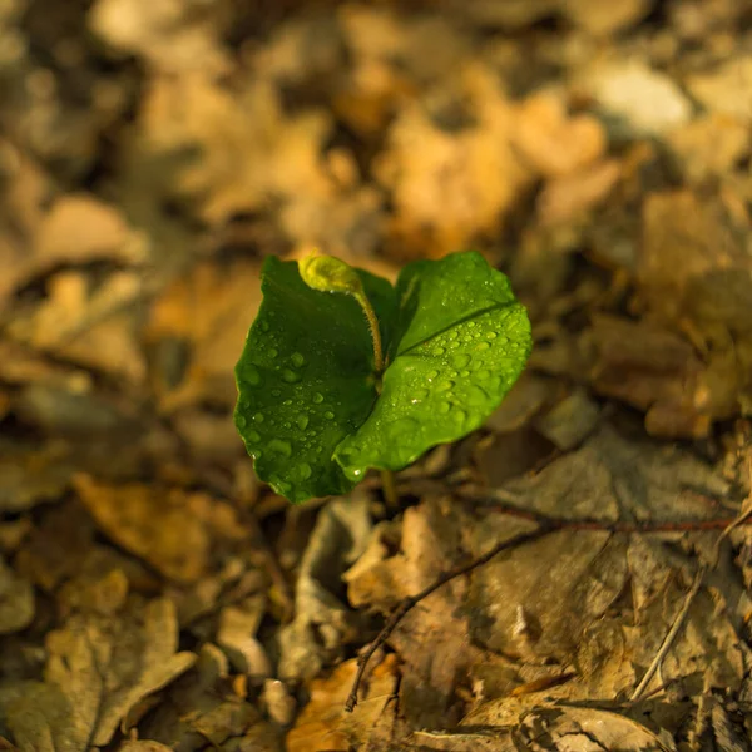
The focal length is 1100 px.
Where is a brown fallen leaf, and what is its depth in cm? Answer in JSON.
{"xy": [611, 570], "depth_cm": 17.1}
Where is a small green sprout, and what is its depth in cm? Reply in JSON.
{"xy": [372, 367], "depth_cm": 17.8}
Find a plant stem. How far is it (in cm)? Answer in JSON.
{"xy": [379, 370], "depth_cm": 17.5}
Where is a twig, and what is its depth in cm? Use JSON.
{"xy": [430, 590], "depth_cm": 17.5}
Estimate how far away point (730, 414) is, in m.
0.186
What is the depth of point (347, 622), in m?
0.179
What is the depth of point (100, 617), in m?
0.190
